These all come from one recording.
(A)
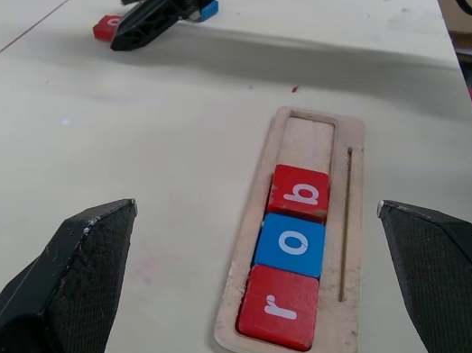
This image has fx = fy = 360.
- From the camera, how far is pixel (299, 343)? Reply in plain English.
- It's roughly 5.5 inches from the lens.
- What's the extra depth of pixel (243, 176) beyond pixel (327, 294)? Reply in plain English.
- Pixel (243, 176) is 2.3 inches farther back.
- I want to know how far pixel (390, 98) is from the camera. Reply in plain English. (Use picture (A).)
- The camera is 10.9 inches from pixel (390, 98).
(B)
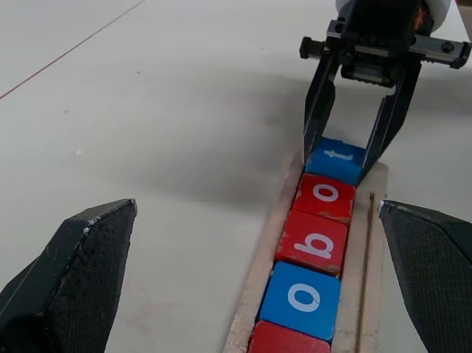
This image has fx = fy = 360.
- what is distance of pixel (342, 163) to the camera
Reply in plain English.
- 8.4 inches.
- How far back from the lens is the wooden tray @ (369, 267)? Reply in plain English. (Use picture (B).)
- I'd say 6.9 inches.
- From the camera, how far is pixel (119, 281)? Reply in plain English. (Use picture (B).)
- I'd estimate 3.4 inches.
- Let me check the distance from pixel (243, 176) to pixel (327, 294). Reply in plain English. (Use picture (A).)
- About 3.4 inches apart.
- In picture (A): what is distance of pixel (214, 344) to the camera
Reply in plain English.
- Around 5.9 inches.
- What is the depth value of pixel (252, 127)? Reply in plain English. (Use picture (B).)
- The depth is 10.7 inches.
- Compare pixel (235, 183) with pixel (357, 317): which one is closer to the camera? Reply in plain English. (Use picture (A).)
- Pixel (357, 317), it seems.
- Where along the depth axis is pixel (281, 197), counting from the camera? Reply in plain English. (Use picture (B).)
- Estimated at 8.4 inches.
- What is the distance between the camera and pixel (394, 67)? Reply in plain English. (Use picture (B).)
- Maybe 8.6 inches.
